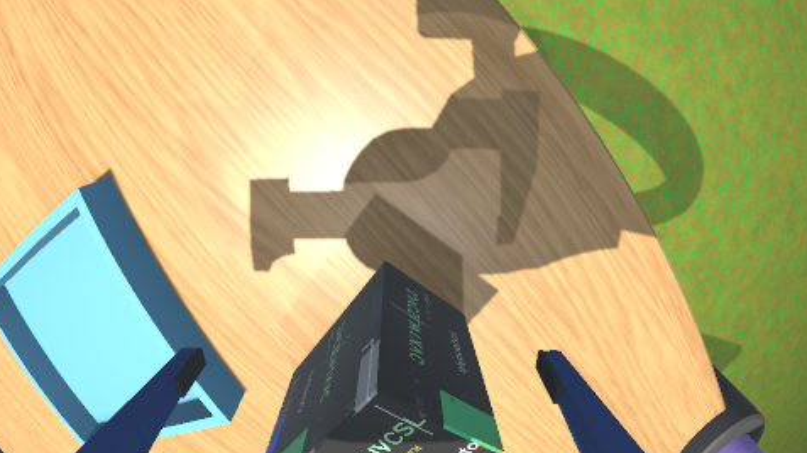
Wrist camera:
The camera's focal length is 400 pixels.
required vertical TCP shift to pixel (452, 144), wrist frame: Up by 6.0 cm.
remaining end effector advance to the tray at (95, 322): 5.6 cm.
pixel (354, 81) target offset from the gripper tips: Left by 0.7 cm, up by 8.5 cm and forward by 5.8 cm.
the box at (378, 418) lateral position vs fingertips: Right by 0.5 cm.
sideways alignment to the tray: Left by 16.3 cm.
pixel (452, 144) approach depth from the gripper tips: 5.8 cm.
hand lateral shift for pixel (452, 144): Right by 3.2 cm.
